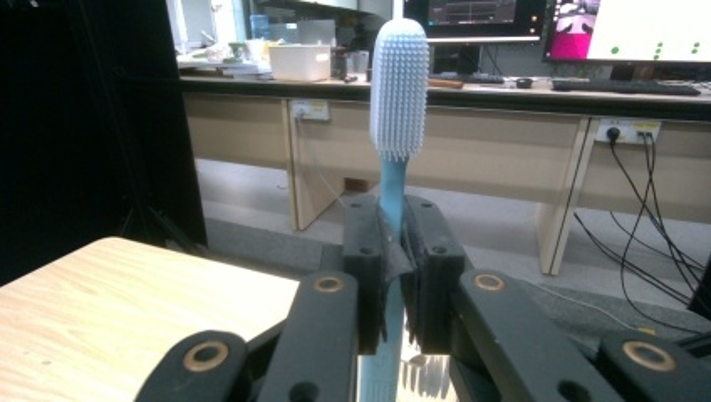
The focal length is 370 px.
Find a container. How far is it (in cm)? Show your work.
Position in the image: (299, 61)
Endpoints: (272, 63), (329, 63)
Apparent size = 329 - 272 = 57 px
Actual size ≈ 23.0 cm
Depth = focal length · actual size / apparent size = 370 · 23.0 / 57 = 149.3 cm
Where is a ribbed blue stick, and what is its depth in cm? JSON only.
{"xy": [393, 176], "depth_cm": 9.1}
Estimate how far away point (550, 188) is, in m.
1.317
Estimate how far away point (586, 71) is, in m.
1.470
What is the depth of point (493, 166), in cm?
134.6
